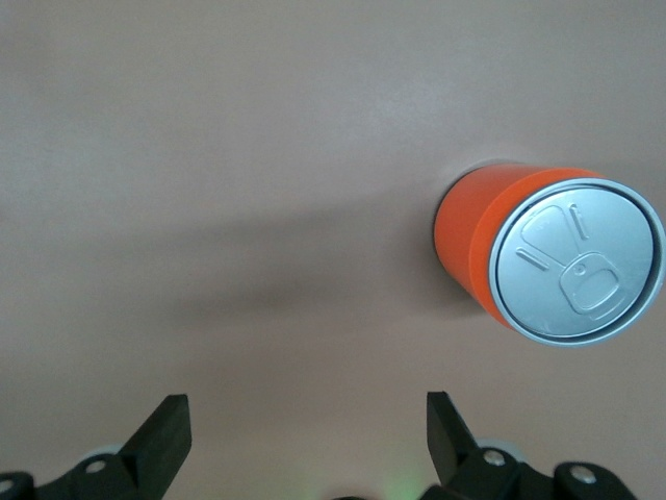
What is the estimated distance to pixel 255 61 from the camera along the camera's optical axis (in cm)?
52.9

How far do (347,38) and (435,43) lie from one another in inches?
4.52

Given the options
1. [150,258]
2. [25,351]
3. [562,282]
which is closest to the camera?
[562,282]

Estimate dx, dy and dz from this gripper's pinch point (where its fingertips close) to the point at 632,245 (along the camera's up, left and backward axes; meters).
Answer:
(0.066, -0.286, -0.206)

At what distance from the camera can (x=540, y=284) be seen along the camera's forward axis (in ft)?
1.250

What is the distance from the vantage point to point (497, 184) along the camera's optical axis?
0.427m

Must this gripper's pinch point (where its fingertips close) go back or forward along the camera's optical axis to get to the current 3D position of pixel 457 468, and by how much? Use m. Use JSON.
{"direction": "back", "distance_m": 0.048}

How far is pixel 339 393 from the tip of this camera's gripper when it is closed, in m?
0.505

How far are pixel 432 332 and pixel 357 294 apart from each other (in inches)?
5.12

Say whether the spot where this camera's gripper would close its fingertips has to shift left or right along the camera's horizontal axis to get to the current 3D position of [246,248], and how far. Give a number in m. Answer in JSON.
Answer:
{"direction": "left", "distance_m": 0.120}

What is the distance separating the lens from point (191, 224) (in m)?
0.583

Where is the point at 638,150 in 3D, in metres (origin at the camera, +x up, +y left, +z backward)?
(0.137, -0.411, -0.541)

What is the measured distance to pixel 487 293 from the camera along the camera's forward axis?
400 millimetres

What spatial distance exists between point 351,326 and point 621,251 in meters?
0.361

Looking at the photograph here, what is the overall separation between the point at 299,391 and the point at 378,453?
0.567ft

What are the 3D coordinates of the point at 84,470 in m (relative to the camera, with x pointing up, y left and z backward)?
(-0.062, 0.071, -0.113)

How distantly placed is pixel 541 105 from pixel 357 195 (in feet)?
0.892

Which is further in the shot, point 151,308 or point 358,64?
point 151,308

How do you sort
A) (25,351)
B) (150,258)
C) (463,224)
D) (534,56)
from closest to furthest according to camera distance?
(463,224) → (534,56) → (150,258) → (25,351)

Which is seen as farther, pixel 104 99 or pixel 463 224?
pixel 104 99

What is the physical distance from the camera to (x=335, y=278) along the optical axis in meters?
0.596

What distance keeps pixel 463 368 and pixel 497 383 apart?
0.203 ft

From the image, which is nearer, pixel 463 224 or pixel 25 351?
pixel 463 224

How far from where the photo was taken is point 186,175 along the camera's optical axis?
1.858 feet

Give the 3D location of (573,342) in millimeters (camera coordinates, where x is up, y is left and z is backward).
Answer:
(-89, -234, -392)

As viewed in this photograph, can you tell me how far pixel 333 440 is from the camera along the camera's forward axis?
66.1cm

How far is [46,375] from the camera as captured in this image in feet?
2.121
